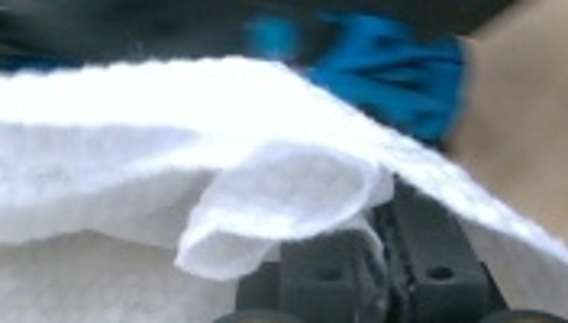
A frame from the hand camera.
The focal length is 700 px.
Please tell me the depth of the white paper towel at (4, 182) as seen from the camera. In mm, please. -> 92 millimetres
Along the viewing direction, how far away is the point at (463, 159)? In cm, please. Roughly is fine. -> 17 centimetres
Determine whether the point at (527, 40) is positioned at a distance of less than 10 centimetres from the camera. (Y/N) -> N
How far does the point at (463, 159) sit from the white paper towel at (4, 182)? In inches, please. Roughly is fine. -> 4 inches
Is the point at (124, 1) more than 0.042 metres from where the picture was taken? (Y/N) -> Y
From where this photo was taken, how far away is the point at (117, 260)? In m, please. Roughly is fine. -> 0.11 metres
